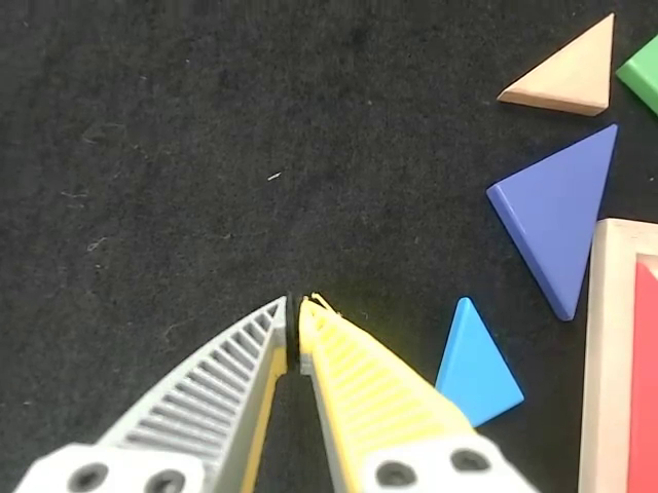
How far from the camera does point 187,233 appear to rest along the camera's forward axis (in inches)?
6.05

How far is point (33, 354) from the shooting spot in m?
0.147

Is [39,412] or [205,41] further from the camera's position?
[205,41]

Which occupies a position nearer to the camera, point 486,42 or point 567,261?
point 567,261

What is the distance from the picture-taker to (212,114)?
161 millimetres

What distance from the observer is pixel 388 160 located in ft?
0.520

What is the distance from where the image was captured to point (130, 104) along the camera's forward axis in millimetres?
161

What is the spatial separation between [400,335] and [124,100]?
12.2 centimetres

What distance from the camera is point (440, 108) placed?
16.2 centimetres

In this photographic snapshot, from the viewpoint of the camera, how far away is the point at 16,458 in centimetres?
14.2

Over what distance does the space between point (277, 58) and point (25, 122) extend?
0.088 m

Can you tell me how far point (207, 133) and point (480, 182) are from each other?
0.308 feet

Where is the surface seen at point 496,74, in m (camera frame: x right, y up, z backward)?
(0.062, 0.058, -0.164)

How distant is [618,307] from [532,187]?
0.045m

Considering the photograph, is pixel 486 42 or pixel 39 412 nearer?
pixel 39 412

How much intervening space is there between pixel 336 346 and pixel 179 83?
108mm

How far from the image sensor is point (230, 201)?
156 millimetres

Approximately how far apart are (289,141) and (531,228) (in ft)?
0.273

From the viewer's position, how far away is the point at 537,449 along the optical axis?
0.473ft

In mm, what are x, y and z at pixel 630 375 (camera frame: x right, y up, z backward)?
(95, -41, -142)

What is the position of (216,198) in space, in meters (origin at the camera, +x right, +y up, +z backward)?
(-0.034, 0.014, -0.156)
